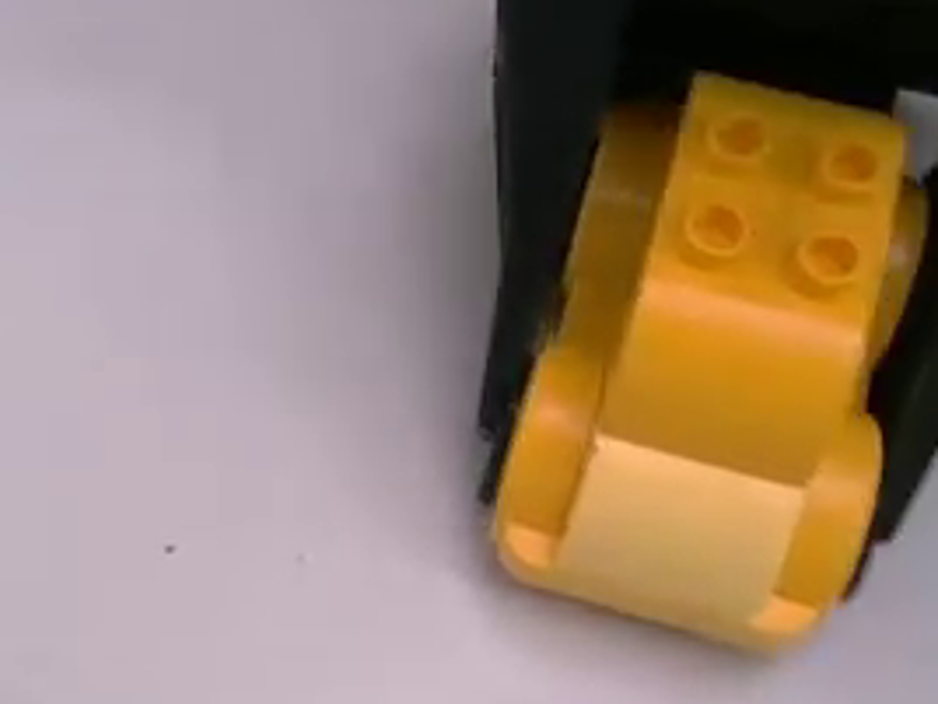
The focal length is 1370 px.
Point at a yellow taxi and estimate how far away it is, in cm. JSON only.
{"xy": [747, 330], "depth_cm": 19.2}
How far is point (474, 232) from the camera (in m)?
0.266
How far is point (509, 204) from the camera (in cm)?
22.2
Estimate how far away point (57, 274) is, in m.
0.261
